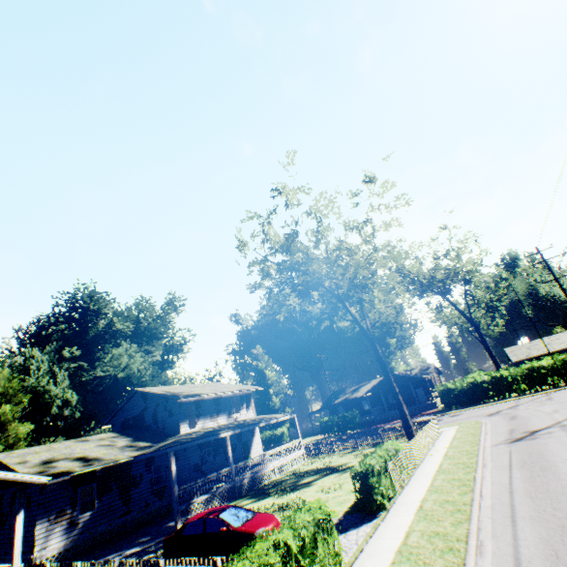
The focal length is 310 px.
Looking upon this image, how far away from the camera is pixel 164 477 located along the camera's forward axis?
23.3 metres

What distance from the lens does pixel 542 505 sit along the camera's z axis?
30.8 ft

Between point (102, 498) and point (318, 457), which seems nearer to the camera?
point (102, 498)

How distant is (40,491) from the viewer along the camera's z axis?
17396 millimetres

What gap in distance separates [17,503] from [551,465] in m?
20.5

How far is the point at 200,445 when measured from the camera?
26943mm

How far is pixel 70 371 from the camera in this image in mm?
38298

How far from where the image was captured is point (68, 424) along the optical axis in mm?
35094

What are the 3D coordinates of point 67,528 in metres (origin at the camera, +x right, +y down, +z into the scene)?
(-12.35, 14.09, 17.64)

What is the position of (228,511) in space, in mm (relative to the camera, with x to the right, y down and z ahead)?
(-2222, 9341, 12503)

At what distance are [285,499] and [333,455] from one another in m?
12.0

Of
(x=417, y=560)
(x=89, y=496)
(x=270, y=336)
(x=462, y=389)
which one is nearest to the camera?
(x=417, y=560)

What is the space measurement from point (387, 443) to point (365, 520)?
17.1 ft

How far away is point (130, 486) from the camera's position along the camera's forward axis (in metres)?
21.1

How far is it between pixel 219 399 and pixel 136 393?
7.95 meters

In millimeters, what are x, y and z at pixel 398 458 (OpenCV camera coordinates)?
(5801, 8883, 15421)

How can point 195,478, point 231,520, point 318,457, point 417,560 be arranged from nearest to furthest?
point 417,560
point 231,520
point 195,478
point 318,457

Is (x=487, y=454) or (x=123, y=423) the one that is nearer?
(x=487, y=454)

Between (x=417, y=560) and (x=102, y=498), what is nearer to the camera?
(x=417, y=560)

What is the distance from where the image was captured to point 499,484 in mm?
11909

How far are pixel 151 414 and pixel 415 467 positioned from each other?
74.5ft

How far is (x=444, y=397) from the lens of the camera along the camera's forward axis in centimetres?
3983

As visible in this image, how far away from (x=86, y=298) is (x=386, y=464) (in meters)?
45.9
